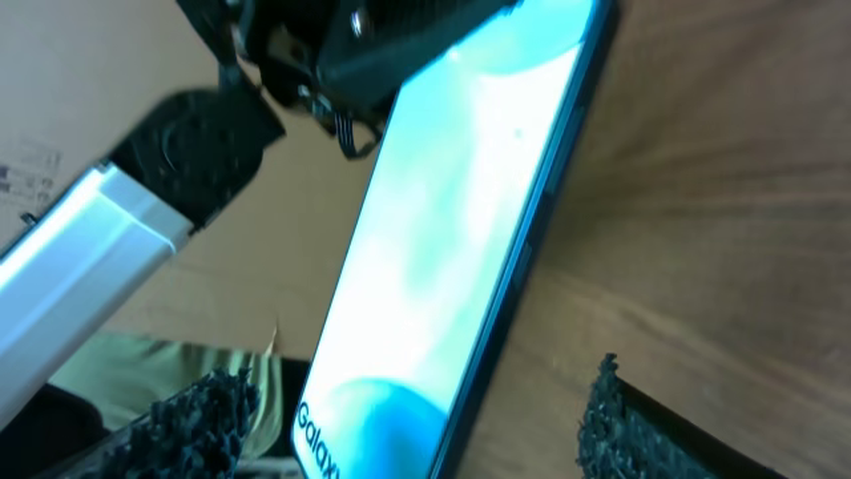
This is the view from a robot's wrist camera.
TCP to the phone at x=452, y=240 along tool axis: 2.2 cm
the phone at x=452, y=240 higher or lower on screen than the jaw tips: higher
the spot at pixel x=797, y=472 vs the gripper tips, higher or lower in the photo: lower
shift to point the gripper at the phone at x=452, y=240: 0.7 cm right; 2.8 cm up
